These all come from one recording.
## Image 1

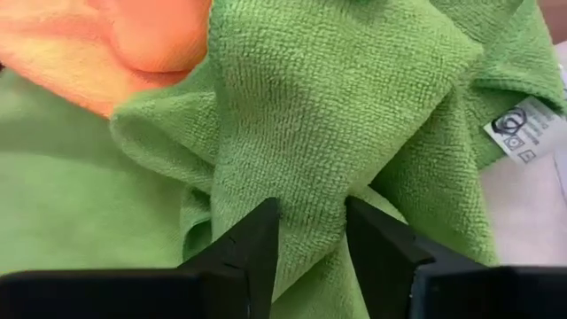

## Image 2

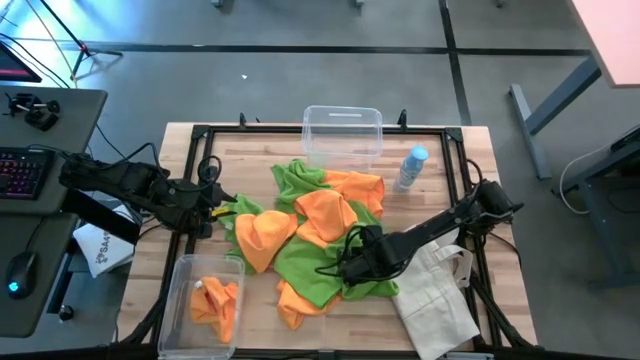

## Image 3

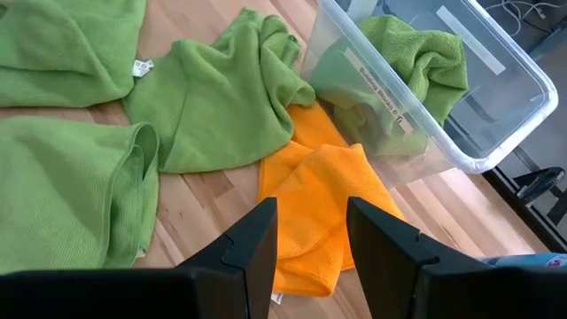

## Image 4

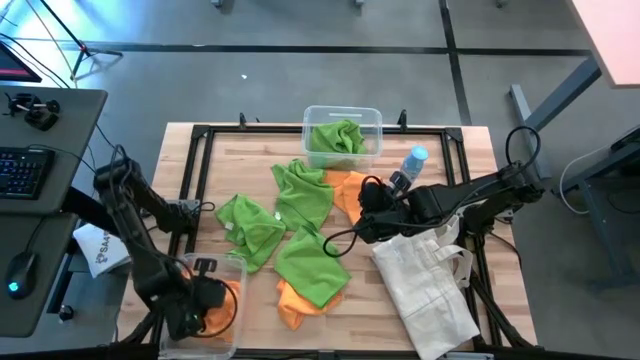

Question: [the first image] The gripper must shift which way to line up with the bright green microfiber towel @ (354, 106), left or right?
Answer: right

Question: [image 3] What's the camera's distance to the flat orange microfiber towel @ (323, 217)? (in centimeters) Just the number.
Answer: 33.1

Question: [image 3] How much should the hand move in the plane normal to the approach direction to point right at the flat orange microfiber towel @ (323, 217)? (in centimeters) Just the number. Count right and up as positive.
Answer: (+3.0, -12.2)

